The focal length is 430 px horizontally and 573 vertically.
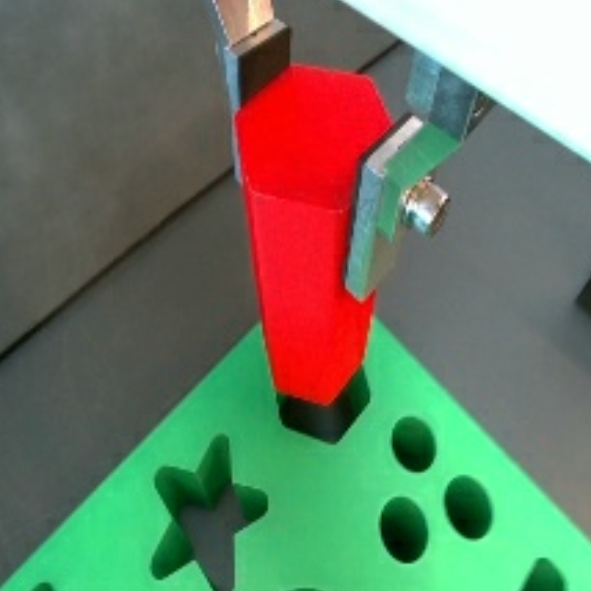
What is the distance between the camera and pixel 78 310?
31.6 centimetres

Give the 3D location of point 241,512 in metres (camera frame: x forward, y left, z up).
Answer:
(0.228, 0.029, -0.086)

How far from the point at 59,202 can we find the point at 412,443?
271 millimetres

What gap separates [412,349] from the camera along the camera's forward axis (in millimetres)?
297

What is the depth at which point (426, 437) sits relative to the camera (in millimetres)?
227

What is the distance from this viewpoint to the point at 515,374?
11.33 inches

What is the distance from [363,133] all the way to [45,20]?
0.271 m

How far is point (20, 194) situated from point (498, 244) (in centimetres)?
35.3

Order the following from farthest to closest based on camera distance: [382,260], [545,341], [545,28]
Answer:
[545,341], [382,260], [545,28]

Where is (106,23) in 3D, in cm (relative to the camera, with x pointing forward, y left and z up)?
(31.2, 13.9, 15.0)

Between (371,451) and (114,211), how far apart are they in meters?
0.238

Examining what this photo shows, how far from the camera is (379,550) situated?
7.70 inches

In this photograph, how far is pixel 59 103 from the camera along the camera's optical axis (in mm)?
302

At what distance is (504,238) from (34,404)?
0.353 m

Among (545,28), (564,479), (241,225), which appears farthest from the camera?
(241,225)

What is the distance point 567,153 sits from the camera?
383 mm

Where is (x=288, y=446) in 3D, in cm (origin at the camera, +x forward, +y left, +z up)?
(21.8, 0.4, -5.7)

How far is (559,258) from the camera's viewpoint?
0.331 meters

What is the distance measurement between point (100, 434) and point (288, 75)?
21.4cm

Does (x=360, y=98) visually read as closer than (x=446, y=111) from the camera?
No

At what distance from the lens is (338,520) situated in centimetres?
20.2

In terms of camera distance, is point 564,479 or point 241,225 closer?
point 564,479

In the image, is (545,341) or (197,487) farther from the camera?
(545,341)
